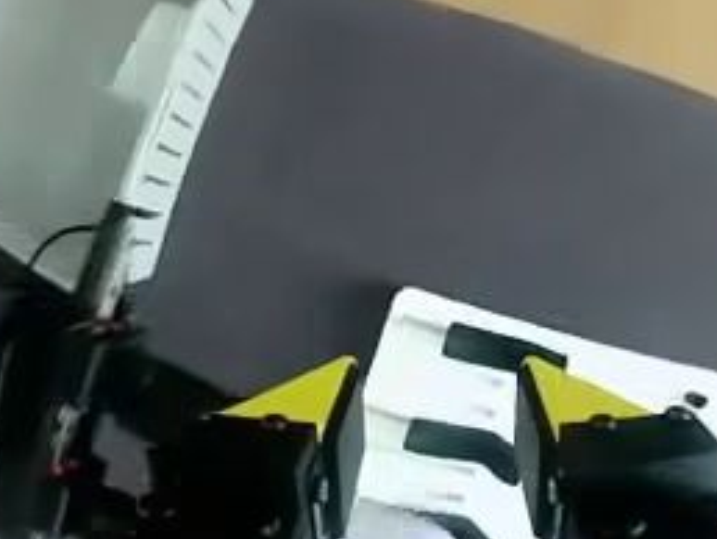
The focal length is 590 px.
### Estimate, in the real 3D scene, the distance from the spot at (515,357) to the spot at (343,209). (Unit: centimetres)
Best guess: 14 cm.

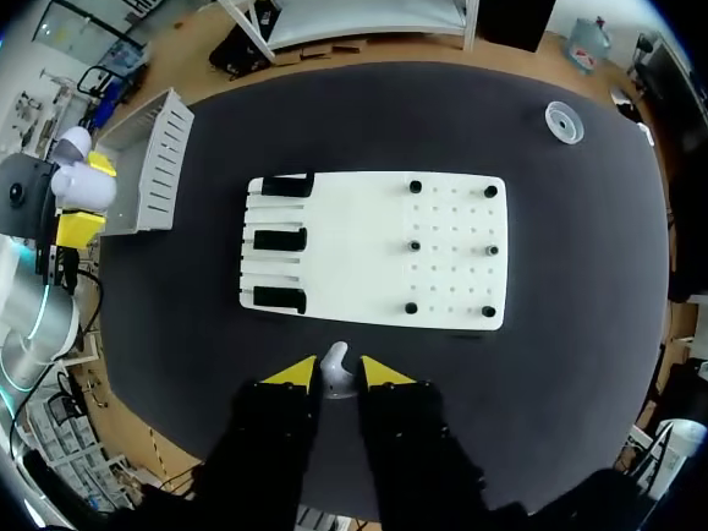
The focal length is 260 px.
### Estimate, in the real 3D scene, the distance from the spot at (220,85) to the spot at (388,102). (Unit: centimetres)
Best guess: 173 cm.

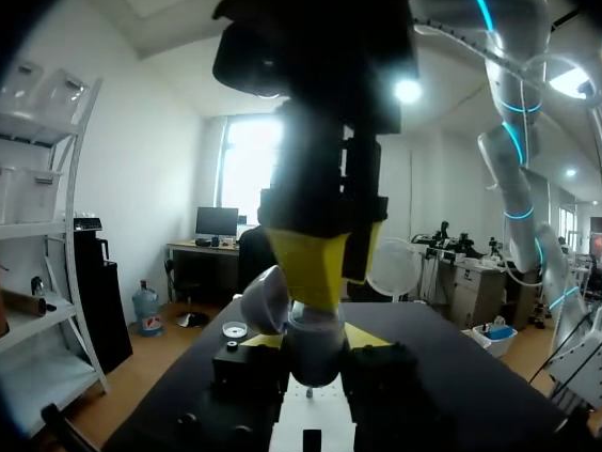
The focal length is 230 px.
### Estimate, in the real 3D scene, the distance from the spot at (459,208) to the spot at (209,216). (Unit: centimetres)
Best guess: 322 cm.

